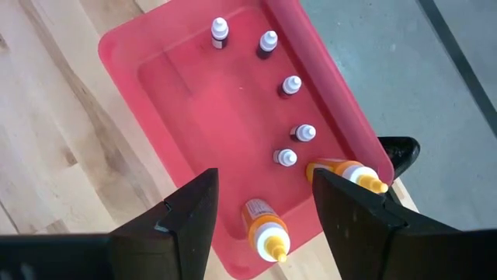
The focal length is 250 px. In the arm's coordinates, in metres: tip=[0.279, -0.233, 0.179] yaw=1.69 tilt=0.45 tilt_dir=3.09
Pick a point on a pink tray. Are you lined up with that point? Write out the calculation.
Pink tray: pixel (214, 117)
Going straight down, the gripper lands at: (243, 168)
Gap right in the picture ≈ -0.034 m
Gap up in the picture ≈ 0.059 m
Picture right, in the arm's axes = (cos(yaw), sin(yaw)) = (cos(1.69), sin(1.69)) = (-0.119, 0.993)
Picture up, in the arm's axes = (-sin(yaw), cos(yaw)) = (-0.993, -0.119)
Move = gap right × picture right + gap up × picture up = -0.034 × (-0.119, 0.993) + 0.059 × (-0.993, -0.119) = (-0.055, -0.041) m
Target = tip + move = (0.279, -0.233) + (-0.055, -0.041) = (0.224, -0.274) m
Length of the move = √((-0.055)² + (-0.041)²) = 0.069 m
Lined up (within 0.02 m)? 0.069 ≥ 0.02, so no
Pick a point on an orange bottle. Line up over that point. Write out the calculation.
Orange bottle: pixel (358, 173)
Going straight down, the gripper lands at: (243, 168)
Gap right in the picture ≈ 0.088 m
Gap up in the picture ≈ -0.002 m
Picture right, in the arm's axes = (cos(yaw), sin(yaw)) = (cos(1.69), sin(1.69)) = (-0.119, 0.993)
Picture up, in the arm's axes = (-sin(yaw), cos(yaw)) = (-0.993, -0.119)
Move = gap right × picture right + gap up × picture up = 0.088 × (-0.119, 0.993) + (-0.002) × (-0.993, -0.119) = (-0.008, 0.088) m
Target = tip + move = (0.279, -0.233) + (-0.008, 0.088) = (0.271, -0.145) m
Length of the move = √((-0.008)² + 0.088²) = 0.088 m
Lined up before the move (within 0.02 m)? 0.088 ≥ 0.02, so no
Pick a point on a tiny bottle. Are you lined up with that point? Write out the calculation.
Tiny bottle: pixel (220, 29)
Going straight down, the gripper lands at: (243, 168)
Gap right in the picture ≈ -0.028 m
Gap up in the picture ≈ 0.140 m
Picture right, in the arm's axes = (cos(yaw), sin(yaw)) = (cos(1.69), sin(1.69)) = (-0.119, 0.993)
Picture up, in the arm's axes = (-sin(yaw), cos(yaw)) = (-0.993, -0.119)
Move = gap right × picture right + gap up × picture up = -0.028 × (-0.119, 0.993) + 0.140 × (-0.993, -0.119) = (-0.136, -0.044) m
Target = tip + move = (0.279, -0.233) + (-0.136, -0.044) = (0.143, -0.277) m
Length of the move = √((-0.136)² + (-0.044)²) = 0.143 m
Lined up (within 0.02 m)? 0.143 ≥ 0.02, so no
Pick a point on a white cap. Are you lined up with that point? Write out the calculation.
White cap: pixel (268, 43)
Going straight down, the gripper lands at: (243, 168)
Gap right in the picture ≈ 0.023 m
Gap up in the picture ≈ 0.130 m
Picture right, in the arm's axes = (cos(yaw), sin(yaw)) = (cos(1.69), sin(1.69)) = (-0.119, 0.993)
Picture up, in the arm's axes = (-sin(yaw), cos(yaw)) = (-0.993, -0.119)
Move = gap right × picture right + gap up × picture up = 0.023 × (-0.119, 0.993) + 0.130 × (-0.993, -0.119) = (-0.132, 0.007) m
Target = tip + move = (0.279, -0.233) + (-0.132, 0.007) = (0.147, -0.226) m
Length of the move = √((-0.132)² + 0.007²) = 0.132 m
Lined up (within 0.02 m)? 0.132 ≥ 0.02, so no
